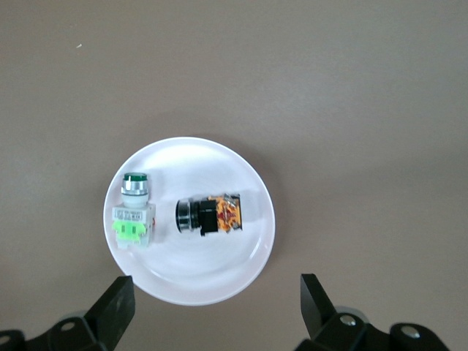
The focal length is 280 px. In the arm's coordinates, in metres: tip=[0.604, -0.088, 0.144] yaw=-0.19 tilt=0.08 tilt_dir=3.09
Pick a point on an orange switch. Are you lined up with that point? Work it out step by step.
Orange switch: at (208, 216)
Spot straight below the gripper: (234, 219)
Gap right in the picture ≈ -0.025 m
Gap up in the picture ≈ 0.003 m
Picture right, in the arm's axes = (cos(yaw), sin(yaw)) = (cos(-0.19), sin(-0.19)) = (0.982, -0.189)
Picture up, in the arm's axes = (-sin(yaw), cos(yaw)) = (0.189, 0.982)
Move = gap right × picture right + gap up × picture up = -0.025 × (0.982, -0.189) + 0.003 × (0.189, 0.982) = (-0.024, 0.008) m
Target = tip + move = (0.604, -0.088) + (-0.024, 0.008) = (0.580, -0.080) m
Length of the move = √((-0.024)² + 0.008²) = 0.025 m
Lined up (within 0.02 m)? 0.025 ≥ 0.02, so no
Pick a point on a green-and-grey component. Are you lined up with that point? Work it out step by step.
Green-and-grey component: at (132, 213)
Spot straight below the gripper: (234, 219)
Gap right in the picture ≈ -0.104 m
Gap up in the picture ≈ 0.006 m
Picture right, in the arm's axes = (cos(yaw), sin(yaw)) = (cos(-0.19), sin(-0.19)) = (0.982, -0.189)
Picture up, in the arm's axes = (-sin(yaw), cos(yaw)) = (0.189, 0.982)
Move = gap right × picture right + gap up × picture up = -0.104 × (0.982, -0.189) + 0.006 × (0.189, 0.982) = (-0.101, 0.026) m
Target = tip + move = (0.604, -0.088) + (-0.101, 0.026) = (0.503, -0.062) m
Length of the move = √((-0.101)² + 0.026²) = 0.104 m
Lined up (within 0.02 m)? 0.104 ≥ 0.02, so no
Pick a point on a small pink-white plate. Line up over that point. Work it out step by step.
Small pink-white plate: at (197, 275)
Spot straight below the gripper: (234, 219)
Gap right in the picture ≈ -0.045 m
Gap up in the picture ≈ -0.075 m
Picture right, in the arm's axes = (cos(yaw), sin(yaw)) = (cos(-0.19), sin(-0.19)) = (0.982, -0.189)
Picture up, in the arm's axes = (-sin(yaw), cos(yaw)) = (0.189, 0.982)
Move = gap right × picture right + gap up × picture up = -0.045 × (0.982, -0.189) + (-0.075) × (0.189, 0.982) = (-0.058, -0.065) m
Target = tip + move = (0.604, -0.088) + (-0.058, -0.065) = (0.546, -0.153) m
Length of the move = √((-0.058)² + (-0.065)²) = 0.087 m
Lined up before moving (within 0.02 m)? 0.087 ≥ 0.02, so no
